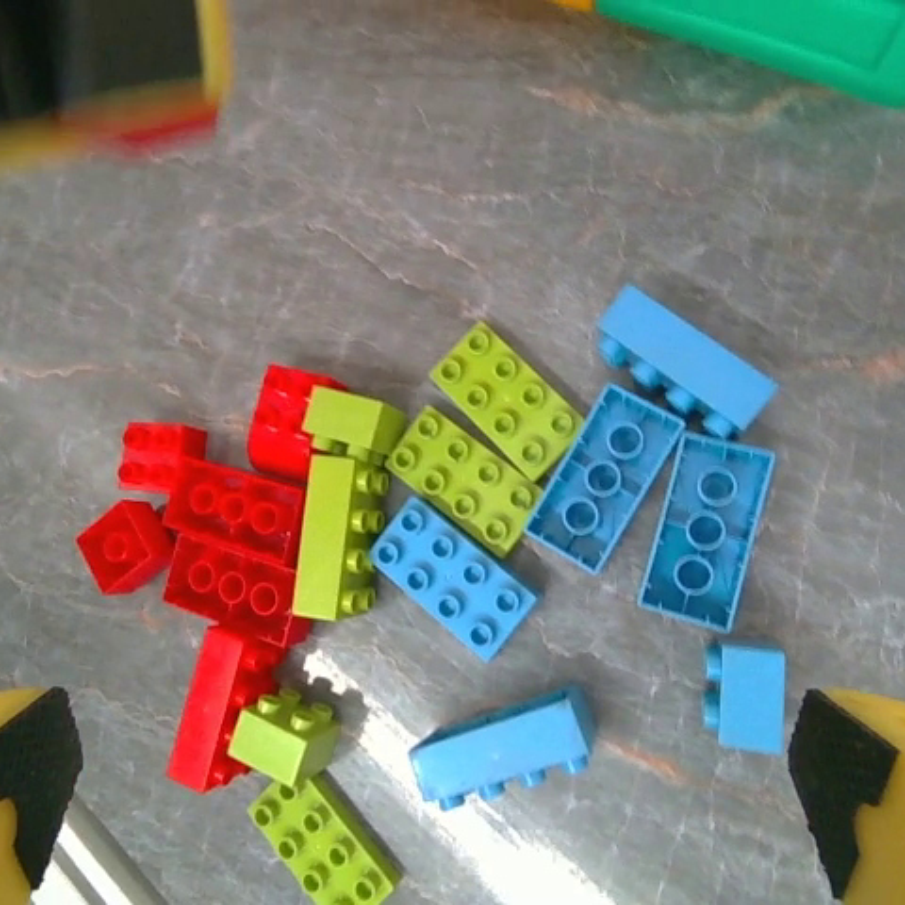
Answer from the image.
- Setting something down next to the red two-by-two brick at (278, 444) but not between the red two-by-two brick at (278, 444) and the red lego at (127, 545), which side of the red two-by-two brick at (278, 444) should it go, right or left?
- right
- Suppose the red two-by-two brick at (278, 444) is moved to where the studded lime brick at (494, 387) now sits. Which way does it go in the image, right or left?
- right
- If the red lego at (127, 545) were pushed a little toward the left edge of the frame, would it get farther from the centre?
- yes
- Which is safer from a crop that removes the bottom part of the photo, the studded lime brick at (494, 387) or the red lego at (127, 545)?
- the studded lime brick
